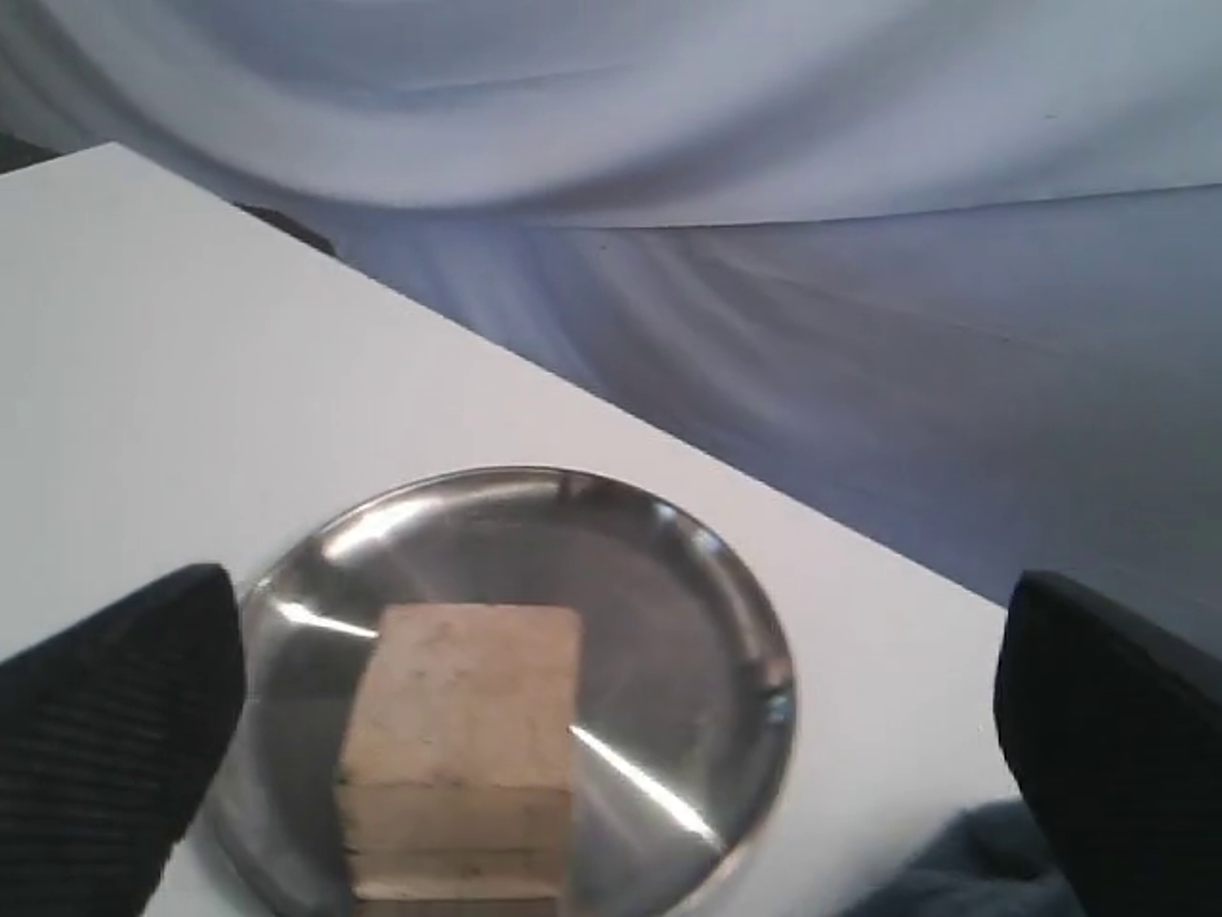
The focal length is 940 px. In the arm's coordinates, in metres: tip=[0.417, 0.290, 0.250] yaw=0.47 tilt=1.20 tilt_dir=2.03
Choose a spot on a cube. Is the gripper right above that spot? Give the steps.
Cube: pixel (464, 746)
Where the gripper would land: below the image
Offset right in the image: about -0.040 m
Offset up in the image: about 0.101 m
Image right, in the arm's axes = (cos(yaw), sin(yaw)) = (cos(0.47), sin(0.47)) = (0.892, 0.453)
Image up, in the arm's axes = (-sin(yaw), cos(yaw)) = (-0.453, 0.892)
Move = offset right * image right + offset up * image up = -0.040 * (0.892, 0.453) + 0.101 * (-0.453, 0.892) = (-0.081, 0.072) m
Target = tip + move = (0.417, 0.290) + (-0.081, 0.072) = (0.336, 0.362) m
Length of the move = sqrt((-0.081)^2 + 0.072^2) = 0.108 m
Lined up (within 0.02 m)? 0.108 >= 0.02, so no
